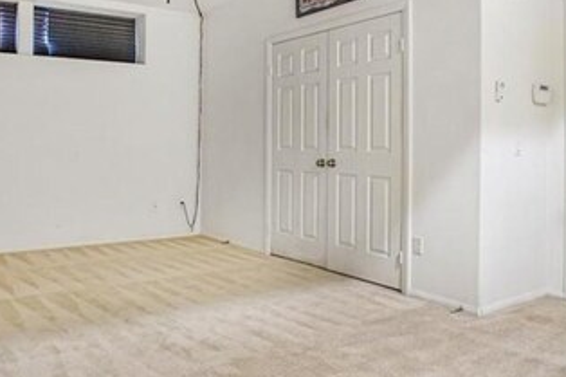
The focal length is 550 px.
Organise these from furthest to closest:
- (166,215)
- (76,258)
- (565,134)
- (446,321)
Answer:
(166,215)
(76,258)
(565,134)
(446,321)

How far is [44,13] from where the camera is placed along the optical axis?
5369 millimetres

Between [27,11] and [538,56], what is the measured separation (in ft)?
14.7

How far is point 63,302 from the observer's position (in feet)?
11.6

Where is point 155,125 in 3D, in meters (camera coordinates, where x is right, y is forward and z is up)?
(-1.43, 6.04, 0.70)

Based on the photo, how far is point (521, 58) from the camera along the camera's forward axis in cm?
391

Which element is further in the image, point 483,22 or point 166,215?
point 166,215

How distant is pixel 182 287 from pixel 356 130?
1.81 metres

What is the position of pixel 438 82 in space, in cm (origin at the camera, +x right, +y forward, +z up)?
(101, 385, 70)

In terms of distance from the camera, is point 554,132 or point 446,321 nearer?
point 446,321

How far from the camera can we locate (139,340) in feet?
9.48

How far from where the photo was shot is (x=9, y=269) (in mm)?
4407

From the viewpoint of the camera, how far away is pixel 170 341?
2.88 meters

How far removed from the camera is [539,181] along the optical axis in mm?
4098

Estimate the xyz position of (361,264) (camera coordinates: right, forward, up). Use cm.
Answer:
(59, 441, -60)

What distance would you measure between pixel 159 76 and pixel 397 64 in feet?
9.67

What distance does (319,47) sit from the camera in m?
4.73

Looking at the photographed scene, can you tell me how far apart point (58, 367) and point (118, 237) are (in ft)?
11.3

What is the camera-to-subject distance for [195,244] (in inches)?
228

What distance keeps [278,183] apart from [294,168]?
290 mm

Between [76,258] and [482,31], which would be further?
[76,258]

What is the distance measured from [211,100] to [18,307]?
341 cm

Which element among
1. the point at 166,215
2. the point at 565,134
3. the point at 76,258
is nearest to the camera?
the point at 565,134
